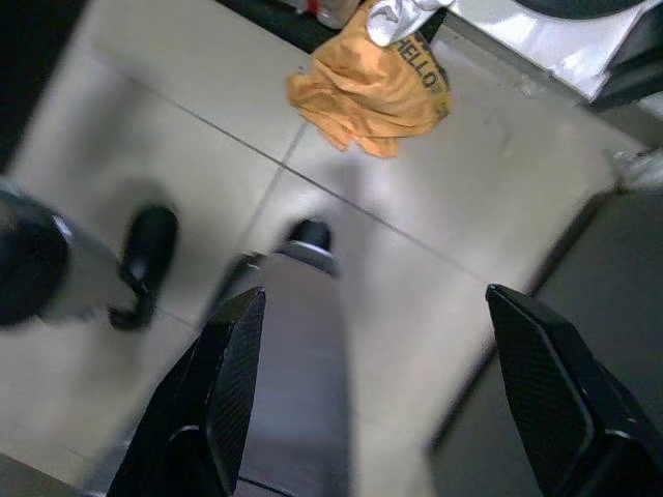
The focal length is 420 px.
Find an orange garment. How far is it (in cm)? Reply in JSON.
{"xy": [374, 95], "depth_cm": 54.1}
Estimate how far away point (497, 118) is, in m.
0.596
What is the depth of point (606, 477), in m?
0.066
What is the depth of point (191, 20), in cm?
58.0
